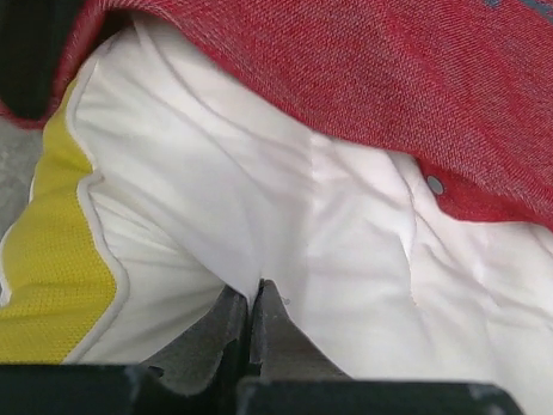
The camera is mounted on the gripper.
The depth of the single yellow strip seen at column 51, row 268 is 136 millimetres.
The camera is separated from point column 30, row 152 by 297 millimetres.
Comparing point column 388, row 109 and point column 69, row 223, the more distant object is point column 388, row 109.
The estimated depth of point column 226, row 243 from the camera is 156 millimetres.
